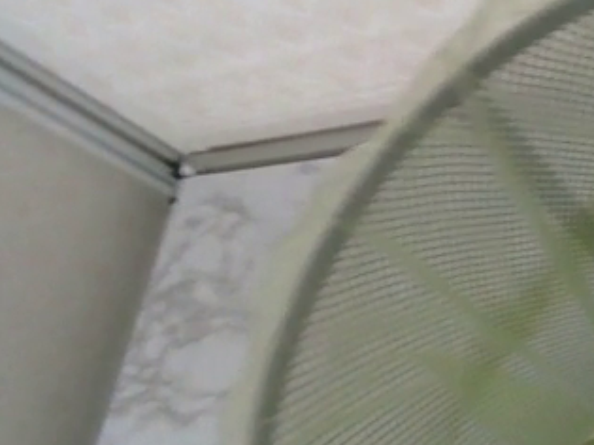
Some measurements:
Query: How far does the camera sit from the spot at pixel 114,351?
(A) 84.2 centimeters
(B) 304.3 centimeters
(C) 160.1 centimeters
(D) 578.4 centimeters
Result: (A) 84.2 centimeters
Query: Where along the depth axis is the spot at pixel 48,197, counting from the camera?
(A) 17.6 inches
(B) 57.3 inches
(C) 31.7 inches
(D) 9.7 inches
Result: (C) 31.7 inches
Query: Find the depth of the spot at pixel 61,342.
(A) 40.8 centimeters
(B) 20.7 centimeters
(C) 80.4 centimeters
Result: (C) 80.4 centimeters
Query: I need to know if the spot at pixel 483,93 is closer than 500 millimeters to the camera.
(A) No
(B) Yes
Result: (B) Yes
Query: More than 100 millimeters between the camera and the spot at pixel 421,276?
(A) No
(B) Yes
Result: (B) Yes
